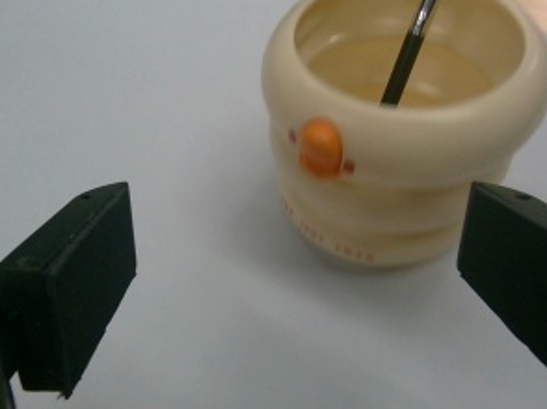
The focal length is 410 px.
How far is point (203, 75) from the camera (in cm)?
29.2
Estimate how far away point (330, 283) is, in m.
0.197
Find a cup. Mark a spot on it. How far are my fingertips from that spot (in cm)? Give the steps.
Where the fingertips would meet: at (289, 209), depth ≈ 11.2 cm
Cup: at (380, 164), depth ≈ 13.1 cm
Forward = object depth - fingertip depth = 13.1 - 11.2 = 1.9 cm
Right of the fingertips ≈ 3.1 cm
Down from the fingertips ≈ -1.3 cm
Distance = √(forward² + right² + down²) = √(1.9² + 3.1² + (-1.3)²) = 3.9 cm
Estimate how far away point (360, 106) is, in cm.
12.9
